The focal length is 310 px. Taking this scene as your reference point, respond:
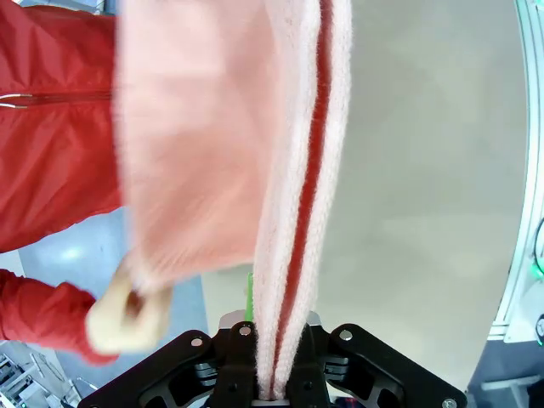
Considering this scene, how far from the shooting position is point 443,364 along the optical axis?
1.679 feet

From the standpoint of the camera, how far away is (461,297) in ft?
1.55

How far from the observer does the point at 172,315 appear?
73.51 inches

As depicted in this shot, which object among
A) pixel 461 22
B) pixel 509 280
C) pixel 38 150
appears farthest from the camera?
pixel 509 280

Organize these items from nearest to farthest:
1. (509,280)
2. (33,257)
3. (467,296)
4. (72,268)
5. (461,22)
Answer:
(461,22), (467,296), (509,280), (72,268), (33,257)

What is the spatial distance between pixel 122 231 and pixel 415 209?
179.7 cm

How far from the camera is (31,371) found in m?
2.90

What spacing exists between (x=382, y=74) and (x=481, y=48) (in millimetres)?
182

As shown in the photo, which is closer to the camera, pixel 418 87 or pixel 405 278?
pixel 418 87

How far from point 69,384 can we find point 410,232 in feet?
12.86

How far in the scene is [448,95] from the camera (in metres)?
0.40

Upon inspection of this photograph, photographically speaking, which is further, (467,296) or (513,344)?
(513,344)

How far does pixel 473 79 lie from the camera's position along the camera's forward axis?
1.252 ft

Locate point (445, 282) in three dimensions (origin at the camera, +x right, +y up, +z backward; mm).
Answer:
(308, -130, -474)

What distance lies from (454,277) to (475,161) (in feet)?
0.67

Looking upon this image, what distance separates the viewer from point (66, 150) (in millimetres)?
333

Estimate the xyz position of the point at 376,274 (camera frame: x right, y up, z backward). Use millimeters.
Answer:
(183, -115, -507)

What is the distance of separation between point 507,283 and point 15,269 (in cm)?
368.2

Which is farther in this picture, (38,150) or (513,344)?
(513,344)

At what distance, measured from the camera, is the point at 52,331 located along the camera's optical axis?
12.11 inches

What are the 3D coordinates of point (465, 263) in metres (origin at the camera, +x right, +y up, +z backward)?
(0.336, -0.094, -0.456)

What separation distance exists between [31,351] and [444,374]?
14.093 ft

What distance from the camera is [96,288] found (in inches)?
80.57
